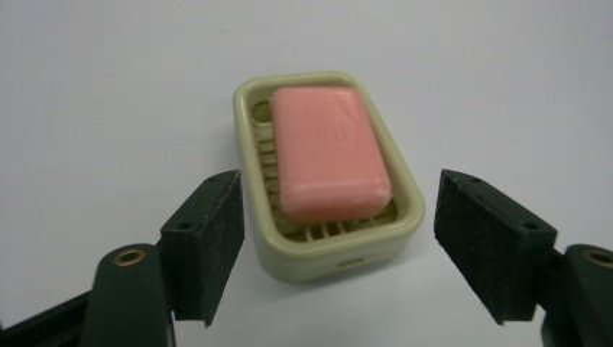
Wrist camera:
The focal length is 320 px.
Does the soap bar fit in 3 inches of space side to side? Yep
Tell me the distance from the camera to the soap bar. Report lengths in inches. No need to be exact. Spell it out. Six inches
